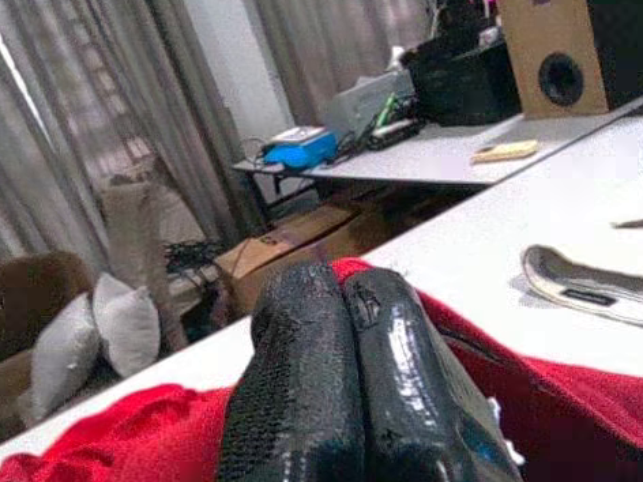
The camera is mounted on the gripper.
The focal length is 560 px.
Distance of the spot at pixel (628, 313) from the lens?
about 50.9 cm
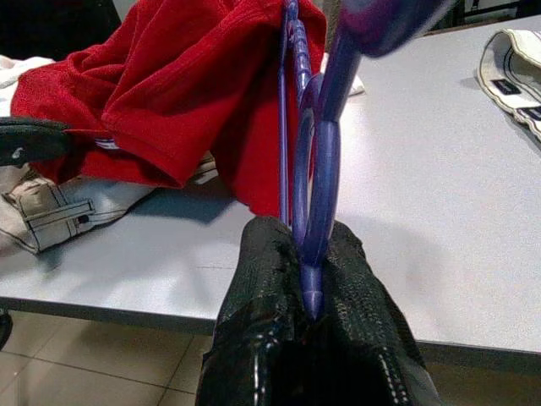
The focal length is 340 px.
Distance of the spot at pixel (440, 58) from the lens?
about 49.1 cm
